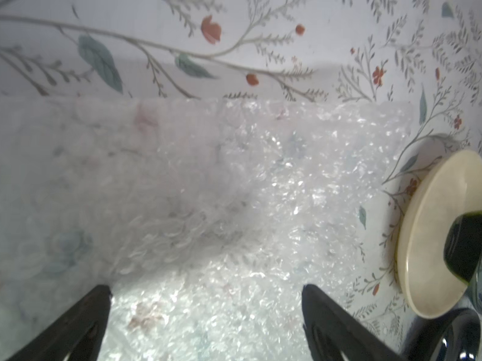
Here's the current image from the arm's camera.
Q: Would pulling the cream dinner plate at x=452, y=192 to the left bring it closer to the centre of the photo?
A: yes
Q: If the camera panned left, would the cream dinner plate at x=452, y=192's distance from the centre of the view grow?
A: yes
